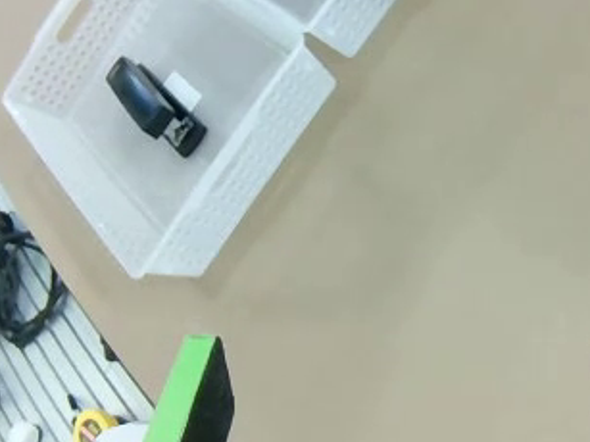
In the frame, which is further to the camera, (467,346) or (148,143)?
(148,143)

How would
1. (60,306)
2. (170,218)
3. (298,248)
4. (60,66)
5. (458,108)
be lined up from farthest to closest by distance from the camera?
(60,306) > (60,66) > (170,218) > (298,248) > (458,108)

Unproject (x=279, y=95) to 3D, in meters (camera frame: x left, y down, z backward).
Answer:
(0.012, -0.088, -0.489)

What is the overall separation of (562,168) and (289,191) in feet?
0.684

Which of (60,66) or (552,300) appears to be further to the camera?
(60,66)

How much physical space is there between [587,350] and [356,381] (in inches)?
6.25

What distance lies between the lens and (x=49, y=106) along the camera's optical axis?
68.3cm

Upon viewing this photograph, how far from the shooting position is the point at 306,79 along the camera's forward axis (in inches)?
19.76

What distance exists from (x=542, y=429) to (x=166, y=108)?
38.3 cm

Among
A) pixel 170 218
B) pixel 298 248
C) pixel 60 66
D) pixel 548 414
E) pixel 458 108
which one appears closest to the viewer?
pixel 548 414

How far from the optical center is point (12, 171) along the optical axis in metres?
0.740

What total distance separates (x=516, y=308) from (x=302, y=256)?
165 mm

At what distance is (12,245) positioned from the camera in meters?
0.904

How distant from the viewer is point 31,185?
715mm

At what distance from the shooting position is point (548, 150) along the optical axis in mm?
437

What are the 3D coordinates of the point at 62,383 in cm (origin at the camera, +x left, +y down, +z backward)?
(29.1, 20.3, -82.4)

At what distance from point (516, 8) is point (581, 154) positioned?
0.405ft

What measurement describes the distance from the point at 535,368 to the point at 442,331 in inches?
2.63

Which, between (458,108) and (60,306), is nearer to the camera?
(458,108)

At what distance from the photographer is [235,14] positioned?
23.80 inches

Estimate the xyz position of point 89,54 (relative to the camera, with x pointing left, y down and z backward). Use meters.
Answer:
(0.213, -0.164, -0.680)

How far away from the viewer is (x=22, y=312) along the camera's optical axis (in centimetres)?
89.3

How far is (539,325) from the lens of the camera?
41.8 cm
